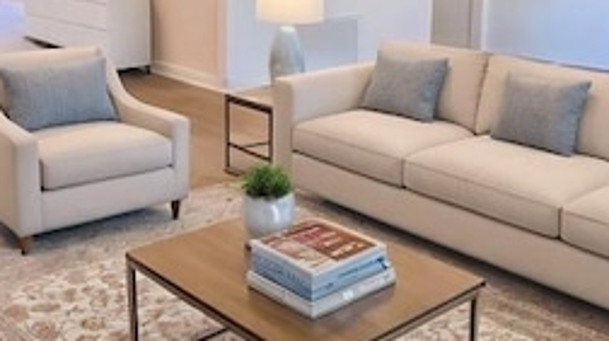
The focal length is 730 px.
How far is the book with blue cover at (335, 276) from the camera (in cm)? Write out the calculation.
Opposite edges: (247, 275), (394, 278)
Physical size ≈ 38.5 cm
Size in pixels = √((394 - 247)² + (278 - 275)²) = 147 px
Distance from the camera = focal length × physical size / size in pixels = 730 × 38.5 / 147 = 191.2 cm
